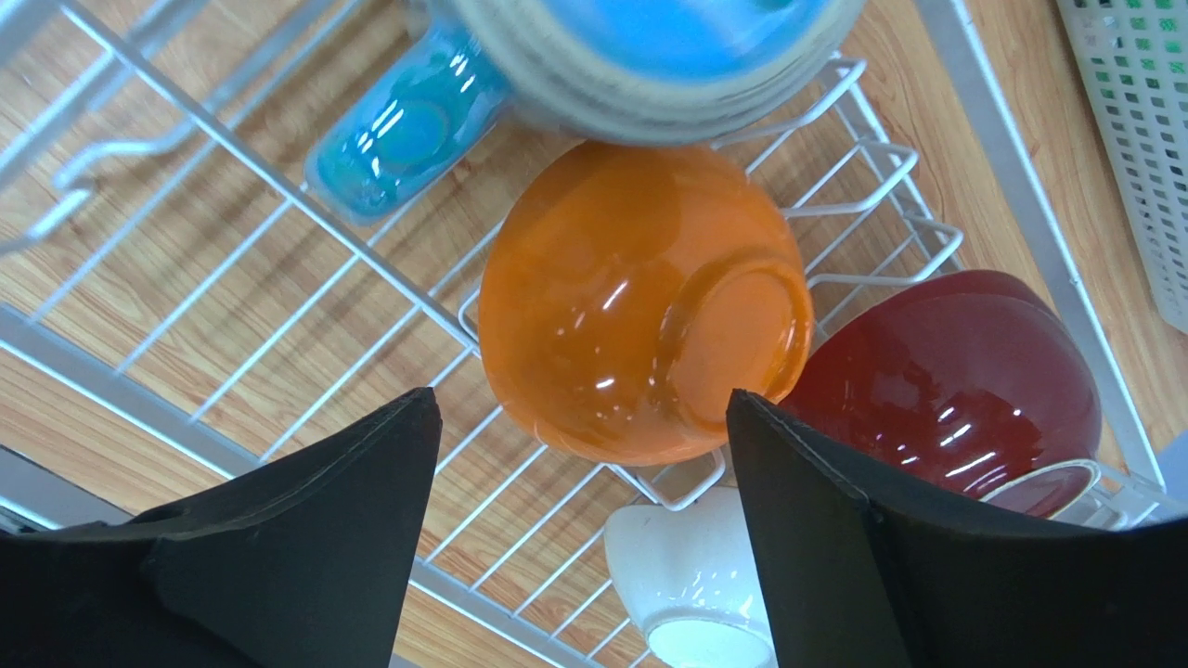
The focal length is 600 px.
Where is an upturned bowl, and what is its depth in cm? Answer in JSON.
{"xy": [641, 306], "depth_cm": 15.5}
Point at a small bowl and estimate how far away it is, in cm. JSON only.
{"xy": [684, 584], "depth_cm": 22.1}
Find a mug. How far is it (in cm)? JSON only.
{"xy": [656, 56], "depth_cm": 9.7}
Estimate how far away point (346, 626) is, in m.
0.09
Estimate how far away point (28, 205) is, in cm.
20.8
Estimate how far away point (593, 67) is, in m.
0.10
